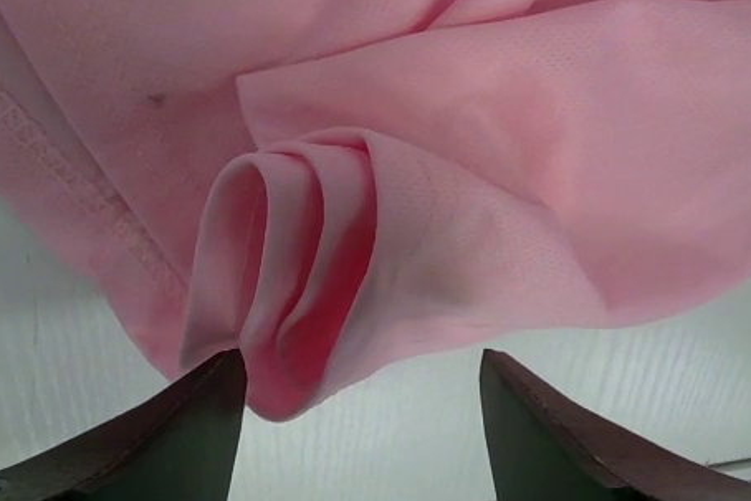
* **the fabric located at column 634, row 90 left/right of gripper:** Right.
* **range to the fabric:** 17.1 centimetres.
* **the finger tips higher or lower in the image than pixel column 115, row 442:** Higher.
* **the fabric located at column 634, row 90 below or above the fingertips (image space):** Above.
